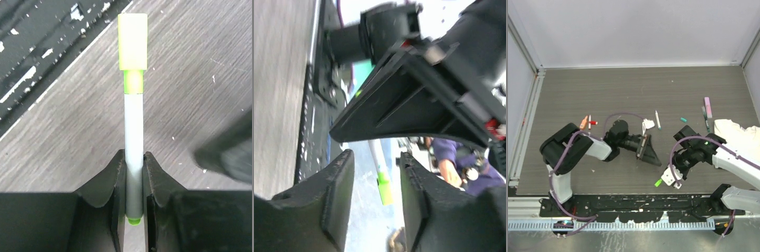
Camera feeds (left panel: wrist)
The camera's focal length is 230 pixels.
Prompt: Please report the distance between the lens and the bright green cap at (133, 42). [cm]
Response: 9.9 centimetres

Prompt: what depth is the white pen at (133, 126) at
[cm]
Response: 10.9 centimetres

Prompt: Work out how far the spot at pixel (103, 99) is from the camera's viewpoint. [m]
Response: 0.218 metres

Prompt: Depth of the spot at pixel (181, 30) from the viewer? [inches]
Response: 8.8 inches

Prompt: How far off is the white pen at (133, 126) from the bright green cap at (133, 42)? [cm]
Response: 3.8 centimetres

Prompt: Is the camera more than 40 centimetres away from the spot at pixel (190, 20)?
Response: no

